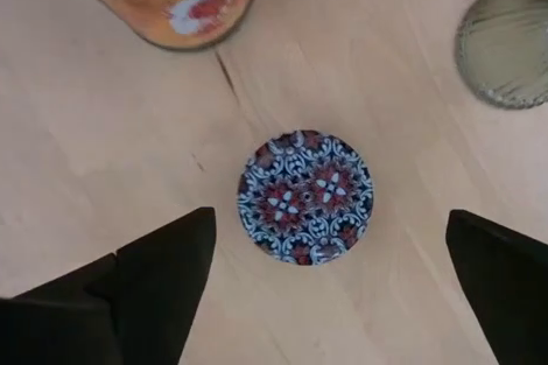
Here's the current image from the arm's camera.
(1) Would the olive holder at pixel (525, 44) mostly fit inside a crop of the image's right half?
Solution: yes
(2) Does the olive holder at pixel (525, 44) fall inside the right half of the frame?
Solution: yes
